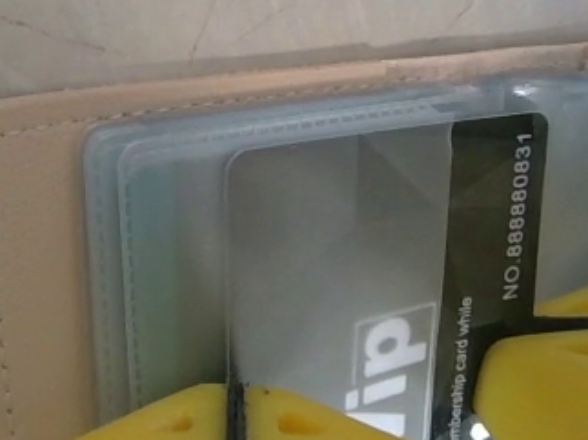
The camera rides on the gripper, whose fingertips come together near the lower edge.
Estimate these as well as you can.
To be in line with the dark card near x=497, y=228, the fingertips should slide 4 cm to the right.
